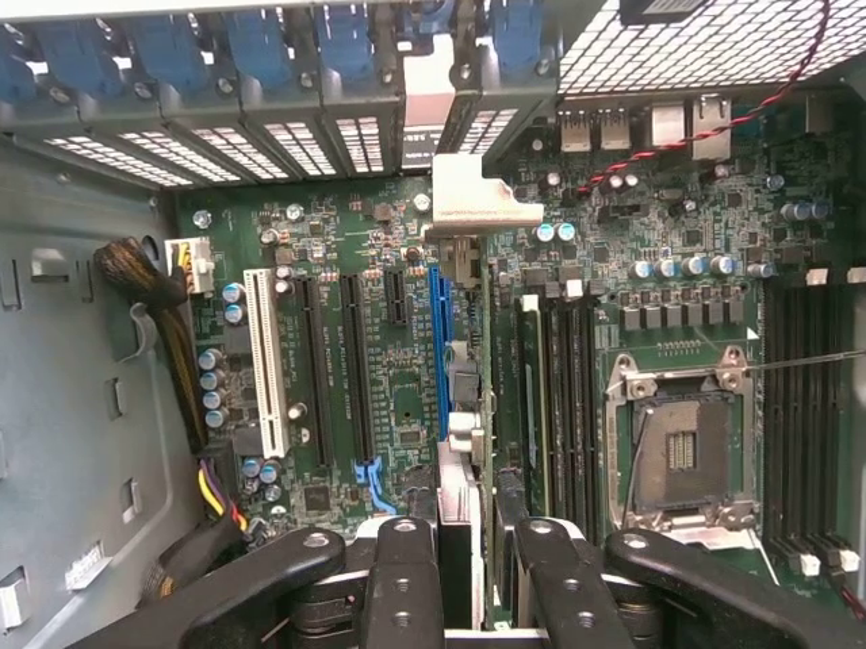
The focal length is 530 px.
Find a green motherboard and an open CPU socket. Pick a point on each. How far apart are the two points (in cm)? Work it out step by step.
Green motherboard: at (367, 404), depth ≈ 25.0 cm
Open CPU socket: at (685, 452), depth ≈ 26.5 cm
Difference in the image plane ≈ 15.9 cm
Depth difference = 26.5 - 25.0 = 1.5 cm
Distance = √(difference in the image plane² + depth difference²) = √(15.9² + 1.5²) = 16.0 cm
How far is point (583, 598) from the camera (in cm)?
8.0
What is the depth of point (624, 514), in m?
0.265
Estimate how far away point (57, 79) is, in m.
0.122
